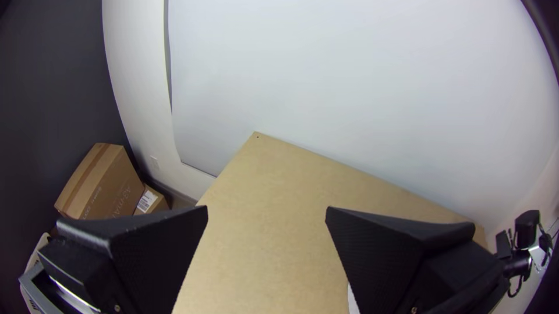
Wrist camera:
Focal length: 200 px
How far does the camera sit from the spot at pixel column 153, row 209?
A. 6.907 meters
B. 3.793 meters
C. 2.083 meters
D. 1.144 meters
D. 1.144 meters
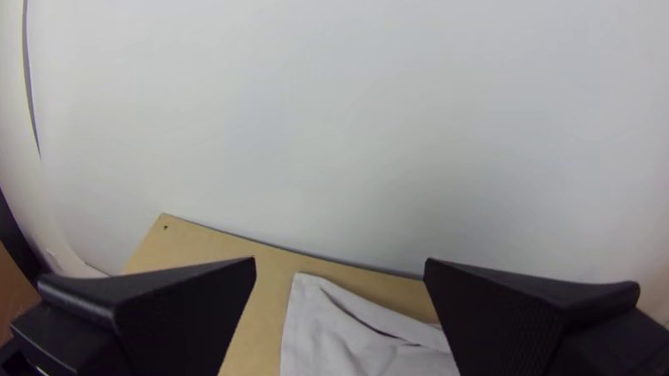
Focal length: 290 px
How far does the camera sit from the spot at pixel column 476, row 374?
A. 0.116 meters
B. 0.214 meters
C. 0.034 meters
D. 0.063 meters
D. 0.063 meters
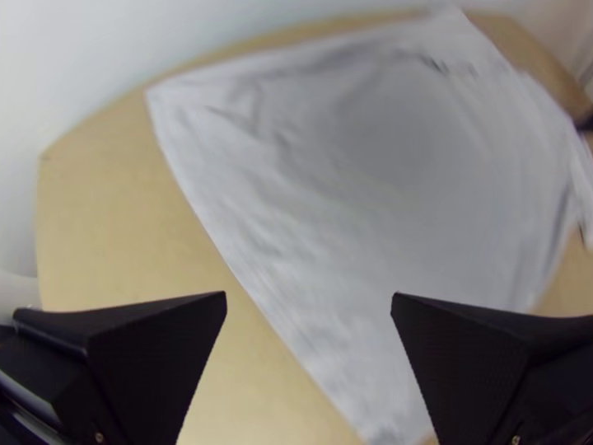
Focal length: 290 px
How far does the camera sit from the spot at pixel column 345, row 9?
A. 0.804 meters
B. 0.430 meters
B. 0.430 meters
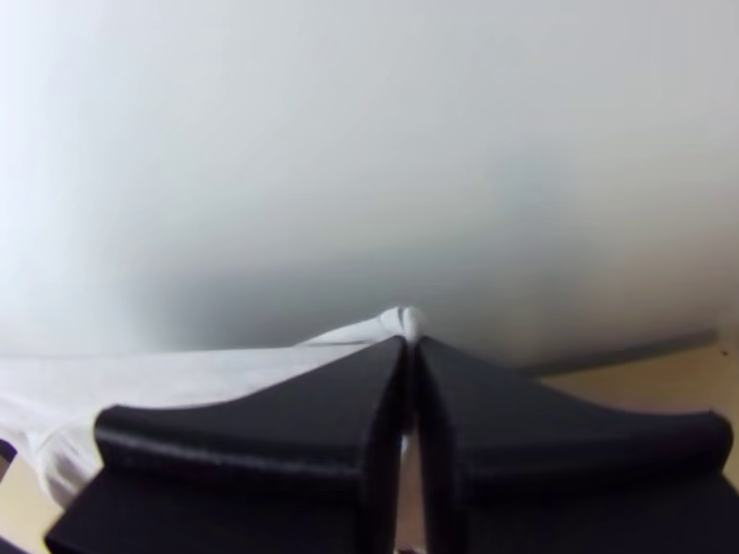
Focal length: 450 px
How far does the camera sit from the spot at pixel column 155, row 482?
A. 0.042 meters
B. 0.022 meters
A. 0.042 meters
